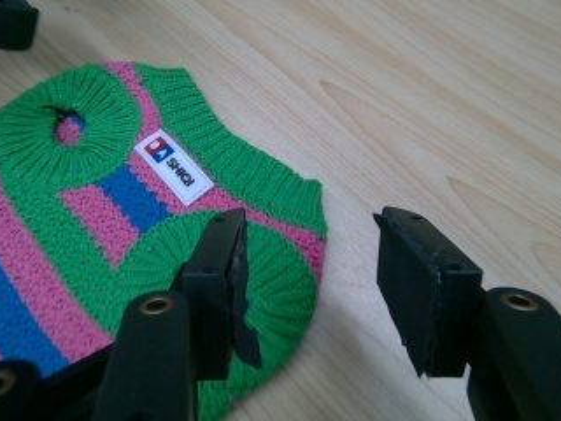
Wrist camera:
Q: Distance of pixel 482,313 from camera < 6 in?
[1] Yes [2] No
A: 1
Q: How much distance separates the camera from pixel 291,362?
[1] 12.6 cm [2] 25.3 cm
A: 1
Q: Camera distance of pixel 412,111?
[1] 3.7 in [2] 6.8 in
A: 2
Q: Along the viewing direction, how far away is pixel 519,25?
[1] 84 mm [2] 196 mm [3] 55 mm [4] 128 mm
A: 2
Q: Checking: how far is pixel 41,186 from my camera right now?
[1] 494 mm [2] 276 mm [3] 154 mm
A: 3
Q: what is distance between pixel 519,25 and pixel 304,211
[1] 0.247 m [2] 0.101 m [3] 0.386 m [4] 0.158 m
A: 4
